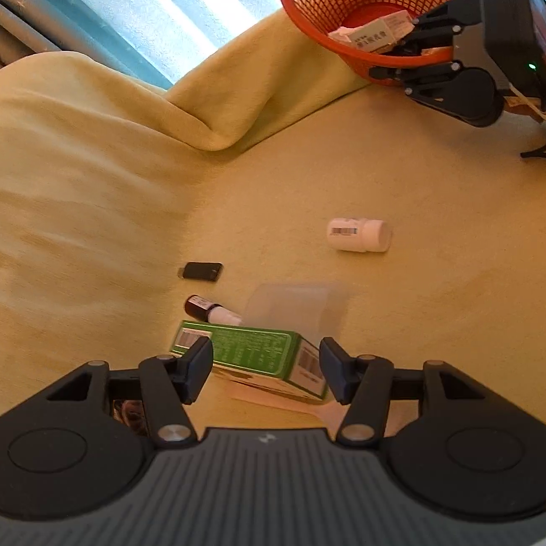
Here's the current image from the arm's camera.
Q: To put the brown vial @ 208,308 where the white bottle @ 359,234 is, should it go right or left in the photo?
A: Right.
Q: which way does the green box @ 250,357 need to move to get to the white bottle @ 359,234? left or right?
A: Right.
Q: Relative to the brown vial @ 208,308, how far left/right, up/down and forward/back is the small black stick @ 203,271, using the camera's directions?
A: 1.9 cm to the left / 3.4 cm up / 7.1 cm forward.
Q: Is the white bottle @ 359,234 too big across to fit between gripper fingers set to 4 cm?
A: No.
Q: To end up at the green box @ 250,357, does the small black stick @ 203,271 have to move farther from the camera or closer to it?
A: Closer.
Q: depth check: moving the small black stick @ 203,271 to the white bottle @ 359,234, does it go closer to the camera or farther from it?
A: Closer.
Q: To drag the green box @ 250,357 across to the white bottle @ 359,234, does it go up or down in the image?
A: Up.
